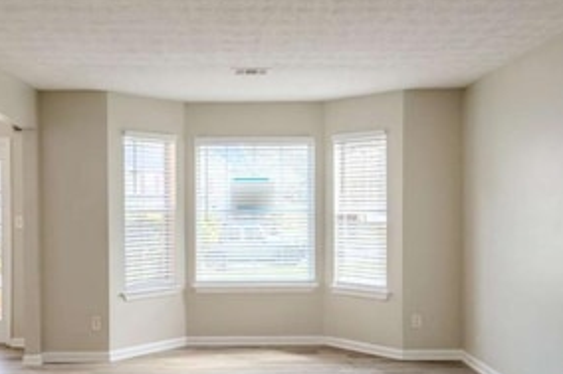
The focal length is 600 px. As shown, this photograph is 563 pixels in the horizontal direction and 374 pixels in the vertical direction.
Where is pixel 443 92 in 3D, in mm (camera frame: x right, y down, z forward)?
(1399, -821, 5454)

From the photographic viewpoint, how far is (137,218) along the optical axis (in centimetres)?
553

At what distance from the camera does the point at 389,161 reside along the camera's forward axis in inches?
219

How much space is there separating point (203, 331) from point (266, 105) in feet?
7.58

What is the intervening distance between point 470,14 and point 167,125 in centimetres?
318

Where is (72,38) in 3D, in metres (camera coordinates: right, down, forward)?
(-1.27, -0.90, 3.65)

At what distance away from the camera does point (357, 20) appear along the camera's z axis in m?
3.45

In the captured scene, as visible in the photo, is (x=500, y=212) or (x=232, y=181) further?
(x=232, y=181)

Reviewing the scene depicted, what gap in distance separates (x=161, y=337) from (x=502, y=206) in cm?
324

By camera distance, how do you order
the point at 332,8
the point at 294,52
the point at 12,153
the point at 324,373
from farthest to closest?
the point at 12,153
the point at 324,373
the point at 294,52
the point at 332,8

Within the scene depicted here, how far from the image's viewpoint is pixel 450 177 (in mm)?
5432

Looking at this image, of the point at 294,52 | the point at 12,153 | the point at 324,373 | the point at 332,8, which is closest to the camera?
the point at 332,8

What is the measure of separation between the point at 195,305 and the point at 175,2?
11.6 feet

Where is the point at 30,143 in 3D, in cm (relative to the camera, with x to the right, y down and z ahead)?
(-218, -37, 515)

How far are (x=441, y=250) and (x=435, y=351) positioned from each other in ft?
2.95

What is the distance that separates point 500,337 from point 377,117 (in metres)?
2.17

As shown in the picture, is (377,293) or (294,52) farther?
(377,293)

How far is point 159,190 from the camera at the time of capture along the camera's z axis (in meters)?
5.72

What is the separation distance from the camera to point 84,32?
3.53 m

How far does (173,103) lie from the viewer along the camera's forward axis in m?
5.83

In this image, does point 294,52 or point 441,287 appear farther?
point 441,287

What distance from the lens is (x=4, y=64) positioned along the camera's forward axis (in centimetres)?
425

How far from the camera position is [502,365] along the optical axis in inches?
181
